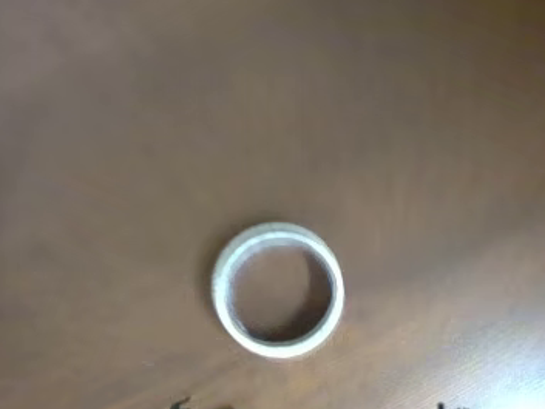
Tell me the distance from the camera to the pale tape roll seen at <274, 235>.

37.1 centimetres.

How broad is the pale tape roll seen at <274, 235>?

9.3 centimetres.

